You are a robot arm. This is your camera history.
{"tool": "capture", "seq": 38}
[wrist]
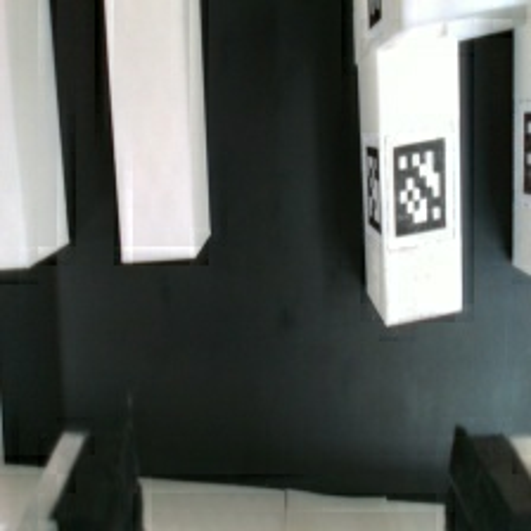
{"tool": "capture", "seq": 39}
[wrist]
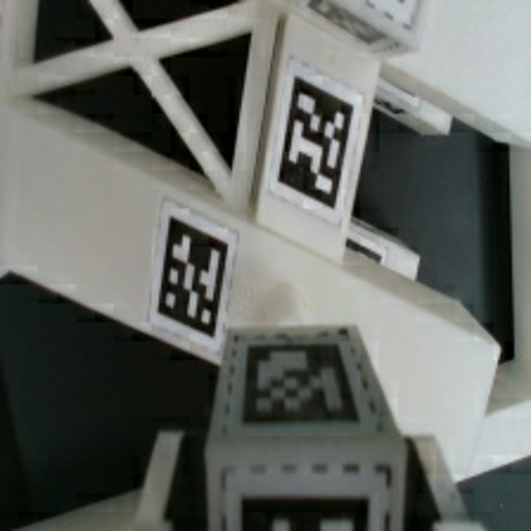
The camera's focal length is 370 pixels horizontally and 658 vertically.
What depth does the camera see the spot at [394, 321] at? The depth is 14.0 cm.
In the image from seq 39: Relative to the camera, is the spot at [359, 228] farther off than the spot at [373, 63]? yep
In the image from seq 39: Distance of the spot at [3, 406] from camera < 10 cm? nope
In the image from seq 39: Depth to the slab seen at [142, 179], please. Maybe 13.0 cm.
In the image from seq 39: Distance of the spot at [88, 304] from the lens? The depth is 13.5 cm.
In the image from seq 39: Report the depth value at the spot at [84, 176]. About 12.9 cm from the camera.
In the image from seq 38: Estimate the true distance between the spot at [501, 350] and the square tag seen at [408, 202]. I'd say 7.8 cm.
